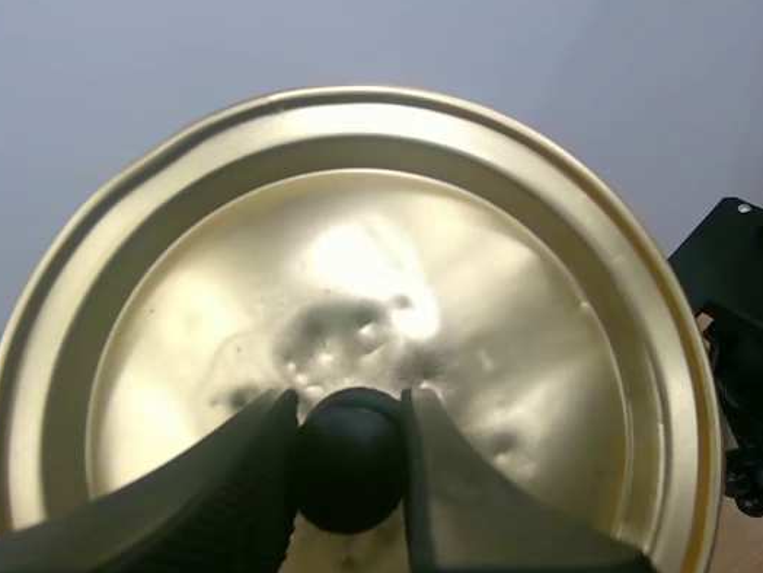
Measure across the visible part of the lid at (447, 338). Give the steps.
Real size ≈ 16.8 cm
Edge pixels: (23, 294), (707, 366)
Size in the image = √((707 − 23)² + (366 − 294)²) = 688 px
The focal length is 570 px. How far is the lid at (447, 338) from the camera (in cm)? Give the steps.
Distance = focal length × real size ÷ size in the image = 570 × 16.8 ÷ 688 = 13.9 cm
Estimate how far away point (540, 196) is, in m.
0.14
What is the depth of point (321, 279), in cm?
15.3
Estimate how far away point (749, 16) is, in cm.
51.3
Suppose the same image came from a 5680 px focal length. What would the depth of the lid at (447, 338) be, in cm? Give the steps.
Distance = focal length × real size ÷ size in the image = 5680 × 16.8 ÷ 688 = 138.7 cm
